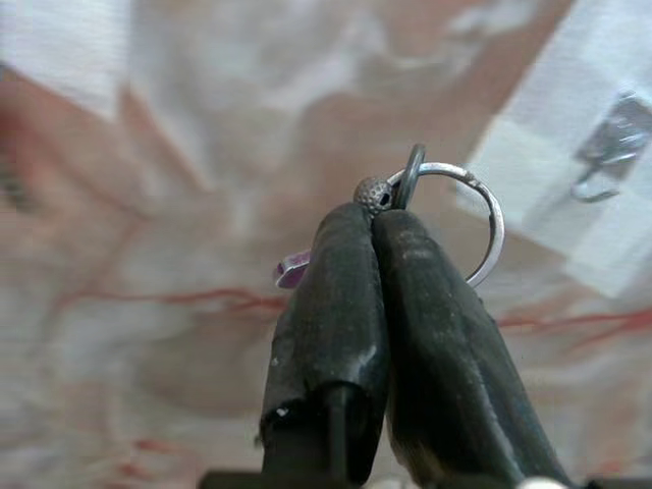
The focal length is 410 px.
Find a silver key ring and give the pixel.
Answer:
(488,218)

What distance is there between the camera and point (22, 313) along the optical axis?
15.2 centimetres

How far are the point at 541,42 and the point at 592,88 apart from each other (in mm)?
25

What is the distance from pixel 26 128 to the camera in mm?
122

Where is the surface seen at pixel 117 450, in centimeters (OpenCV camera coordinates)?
(-9.8, 10.2, 19.2)

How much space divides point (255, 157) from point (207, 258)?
0.139 ft

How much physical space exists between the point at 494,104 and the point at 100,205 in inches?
5.30

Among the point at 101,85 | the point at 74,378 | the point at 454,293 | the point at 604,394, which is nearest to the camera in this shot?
the point at 454,293

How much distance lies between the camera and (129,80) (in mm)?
119

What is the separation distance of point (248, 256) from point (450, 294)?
0.100 meters

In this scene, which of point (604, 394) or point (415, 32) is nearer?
point (415, 32)

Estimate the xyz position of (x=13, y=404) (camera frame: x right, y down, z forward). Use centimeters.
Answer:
(-13.1, 7.2, 17.2)

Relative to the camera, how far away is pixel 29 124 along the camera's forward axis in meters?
0.122

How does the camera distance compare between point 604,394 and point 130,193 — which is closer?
point 130,193

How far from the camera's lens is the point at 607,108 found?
0.139 metres

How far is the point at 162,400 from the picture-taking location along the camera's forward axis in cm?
18.0

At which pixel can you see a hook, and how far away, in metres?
(610, 153), 0.146 metres

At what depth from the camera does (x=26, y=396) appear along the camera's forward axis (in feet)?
0.561

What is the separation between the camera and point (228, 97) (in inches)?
4.91
